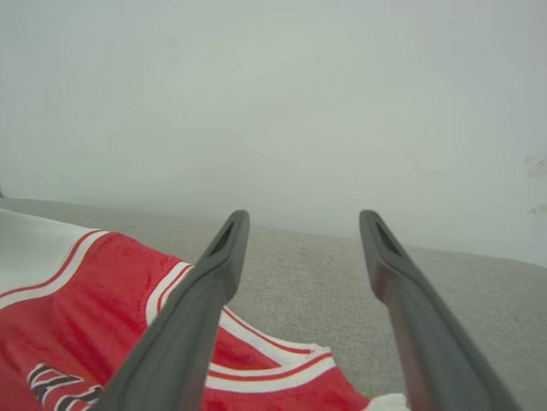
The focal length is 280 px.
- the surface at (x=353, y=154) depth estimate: 54.1 cm
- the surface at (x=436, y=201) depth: 53.1 cm
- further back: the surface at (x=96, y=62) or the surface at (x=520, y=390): The surface at (x=96, y=62)
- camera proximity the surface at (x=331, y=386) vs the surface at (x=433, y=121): The surface at (x=331, y=386)
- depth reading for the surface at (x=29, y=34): 63.6 cm
